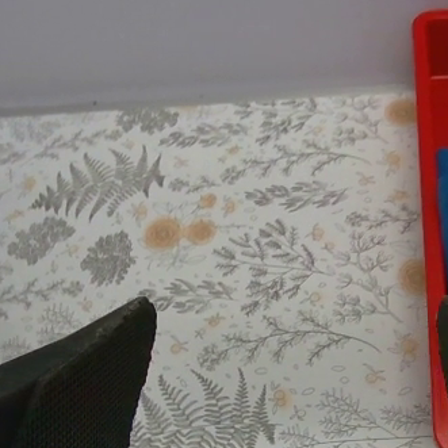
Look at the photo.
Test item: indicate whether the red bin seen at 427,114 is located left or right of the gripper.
Right.
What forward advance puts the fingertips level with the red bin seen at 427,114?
31.4 centimetres.
